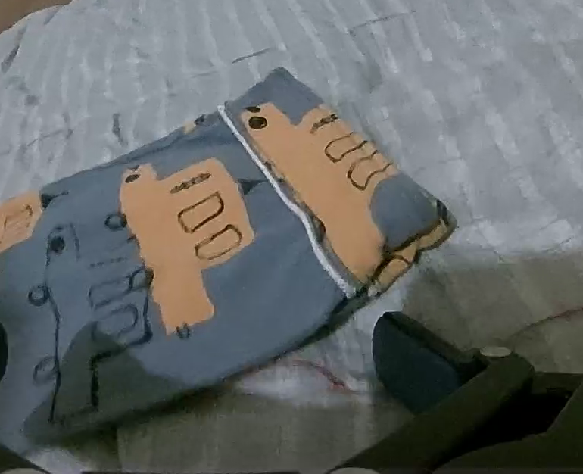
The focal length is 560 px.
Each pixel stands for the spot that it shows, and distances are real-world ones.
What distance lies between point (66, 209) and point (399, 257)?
0.146 m

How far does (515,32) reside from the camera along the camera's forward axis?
0.223m

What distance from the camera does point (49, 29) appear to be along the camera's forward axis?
444 millimetres

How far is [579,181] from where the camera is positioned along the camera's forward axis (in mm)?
155

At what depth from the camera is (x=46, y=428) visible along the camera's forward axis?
0.153 meters

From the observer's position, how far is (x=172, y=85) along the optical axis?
0.305 m

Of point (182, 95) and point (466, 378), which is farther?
point (182, 95)

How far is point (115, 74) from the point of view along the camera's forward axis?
0.341m

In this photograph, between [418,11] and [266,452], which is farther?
[418,11]

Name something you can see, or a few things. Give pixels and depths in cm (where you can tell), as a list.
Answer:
- light blue quilted bedspread (525, 26): 22.3 cm
- pants (152, 239)

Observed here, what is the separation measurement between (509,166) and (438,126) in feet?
0.123

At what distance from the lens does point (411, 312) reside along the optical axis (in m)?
0.149

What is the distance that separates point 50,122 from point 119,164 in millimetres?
118

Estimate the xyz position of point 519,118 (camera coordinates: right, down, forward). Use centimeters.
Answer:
(8.1, -3.9, 18.4)

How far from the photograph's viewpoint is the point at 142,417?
0.150m

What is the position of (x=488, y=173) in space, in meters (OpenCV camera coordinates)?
(0.064, -0.019, 0.174)

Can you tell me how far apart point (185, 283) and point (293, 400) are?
59 mm

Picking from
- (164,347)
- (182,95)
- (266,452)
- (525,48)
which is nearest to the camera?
(266,452)
